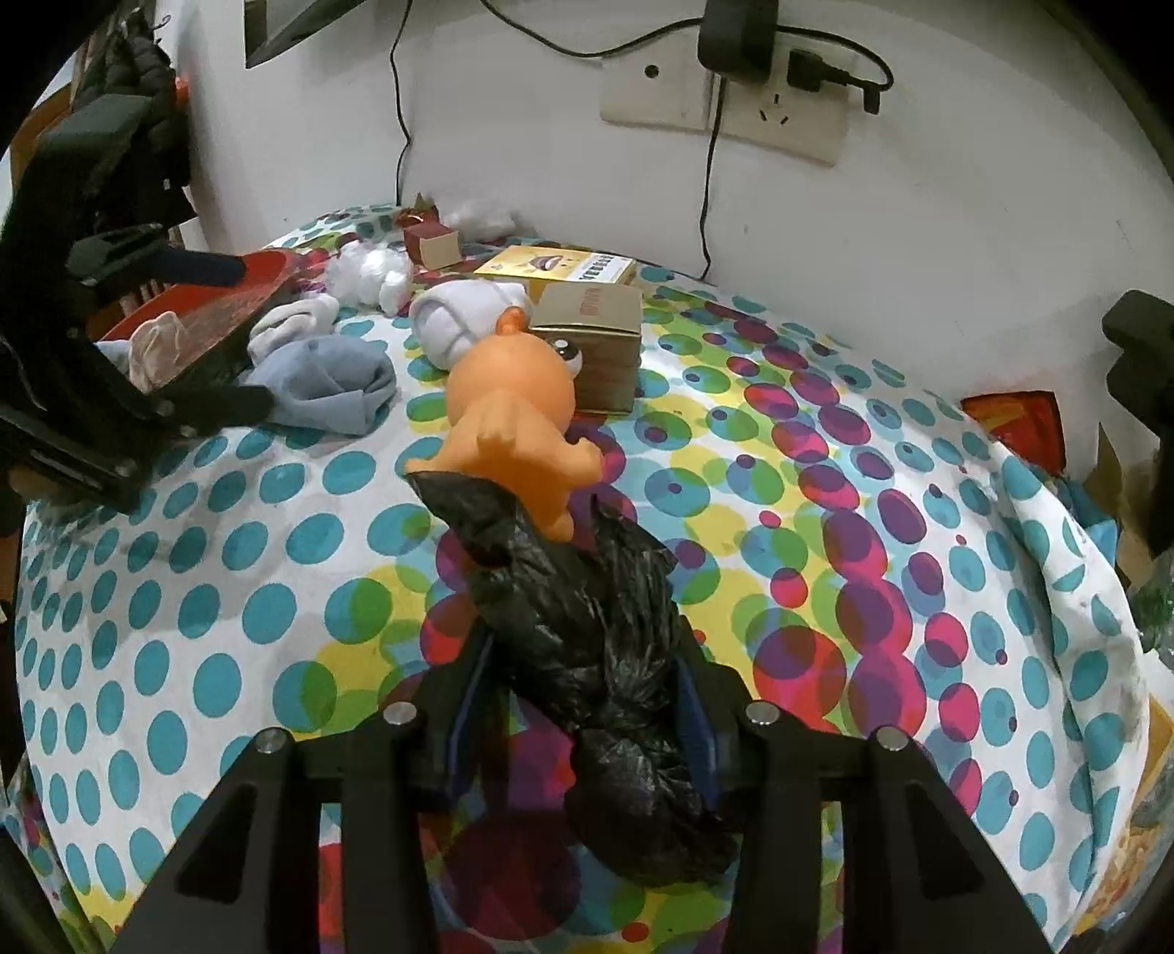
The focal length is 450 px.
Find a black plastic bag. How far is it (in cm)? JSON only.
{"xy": [588, 630], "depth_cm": 9.7}
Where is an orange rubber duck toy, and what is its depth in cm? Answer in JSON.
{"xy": [511, 392], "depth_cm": 13.2}
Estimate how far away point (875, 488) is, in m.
0.17
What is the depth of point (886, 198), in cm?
17.0
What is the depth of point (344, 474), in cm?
16.9
